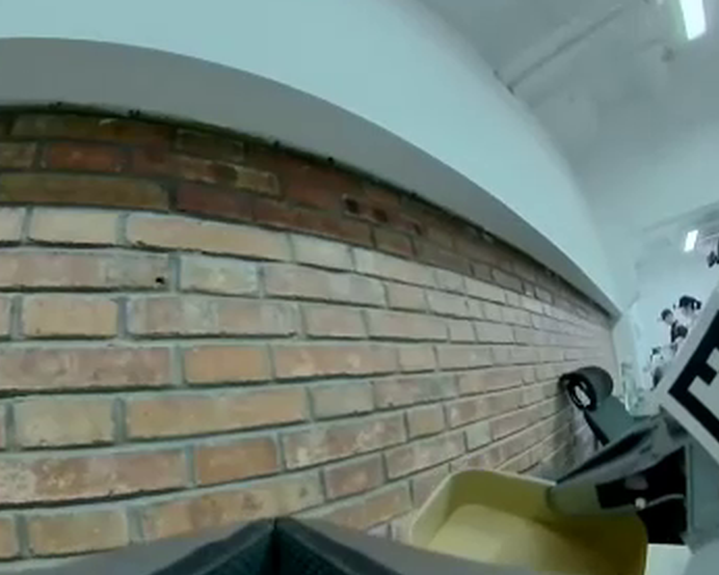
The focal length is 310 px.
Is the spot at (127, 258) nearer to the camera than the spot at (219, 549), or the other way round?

the spot at (219, 549)

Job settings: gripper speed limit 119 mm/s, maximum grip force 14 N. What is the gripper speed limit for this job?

The gripper speed limit is 119 mm/s.

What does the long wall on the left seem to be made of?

Bricks and mortar

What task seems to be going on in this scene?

A robot or hand-held gripper seems to be working around a yellow bin, perhaps to pick something up or put it in.

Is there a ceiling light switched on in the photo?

Yes, a bright light is shining up on the ceiling.

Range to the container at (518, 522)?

roughly 22.0 cm

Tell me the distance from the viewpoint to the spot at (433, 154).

roughly 59.7 cm

